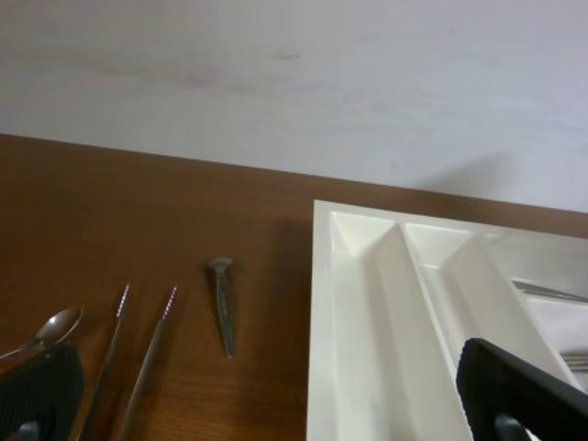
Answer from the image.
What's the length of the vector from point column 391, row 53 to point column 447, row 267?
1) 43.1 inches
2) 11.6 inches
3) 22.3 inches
2)
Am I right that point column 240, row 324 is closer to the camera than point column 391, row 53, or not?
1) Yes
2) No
1)
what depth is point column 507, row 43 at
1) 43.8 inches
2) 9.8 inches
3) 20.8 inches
3)
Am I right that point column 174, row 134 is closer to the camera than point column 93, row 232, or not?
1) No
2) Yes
1)
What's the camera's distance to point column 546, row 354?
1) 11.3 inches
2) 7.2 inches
1)
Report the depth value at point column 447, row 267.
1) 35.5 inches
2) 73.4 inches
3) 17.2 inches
3)
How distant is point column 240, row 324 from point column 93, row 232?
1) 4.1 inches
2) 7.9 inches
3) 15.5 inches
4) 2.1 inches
2)
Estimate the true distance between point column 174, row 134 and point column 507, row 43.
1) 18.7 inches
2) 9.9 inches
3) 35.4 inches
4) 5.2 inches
1)
